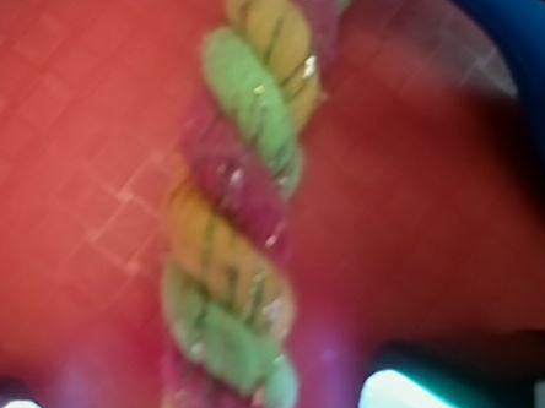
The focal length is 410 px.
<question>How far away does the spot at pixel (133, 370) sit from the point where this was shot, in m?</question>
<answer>It's about 0.074 metres away.</answer>
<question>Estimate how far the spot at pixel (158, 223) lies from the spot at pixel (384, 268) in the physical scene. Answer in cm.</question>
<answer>About 4.6 centimetres apart.</answer>
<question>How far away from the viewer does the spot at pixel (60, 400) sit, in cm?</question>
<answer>It's about 7.1 centimetres away.</answer>
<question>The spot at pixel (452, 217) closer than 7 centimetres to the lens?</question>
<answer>no</answer>
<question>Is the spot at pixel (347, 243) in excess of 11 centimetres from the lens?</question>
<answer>no</answer>
